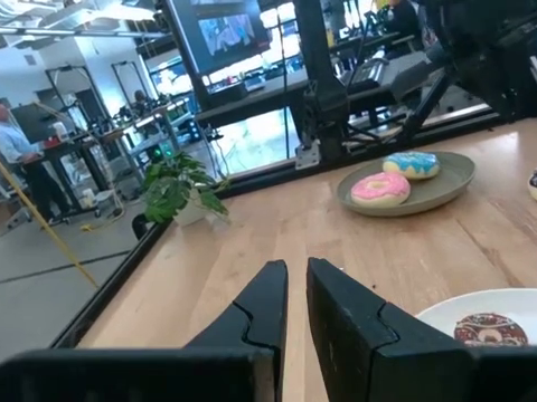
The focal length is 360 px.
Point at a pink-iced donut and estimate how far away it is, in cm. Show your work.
Position in the image: (380, 187)
Endpoints: (350, 189), (411, 189)
Span in pixels = 411 − 350 = 61 px
Real span ≈ 8.1 cm
Depth = focal length × real span / span in pixels = 360 × 8.1 / 61 = 47.8 cm
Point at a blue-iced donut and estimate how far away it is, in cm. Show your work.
Position in the image: (412, 165)
Endpoints: (382, 165), (440, 165)
Span in pixels = 440 − 382 = 58 px
Real span ≈ 7.7 cm
Depth = focal length × real span / span in pixels = 360 × 7.7 / 58 = 47.8 cm
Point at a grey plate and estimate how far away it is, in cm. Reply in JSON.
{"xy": [459, 176], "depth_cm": 48.0}
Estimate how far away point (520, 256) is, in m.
0.326
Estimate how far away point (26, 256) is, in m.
3.212
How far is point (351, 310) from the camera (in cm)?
7.1
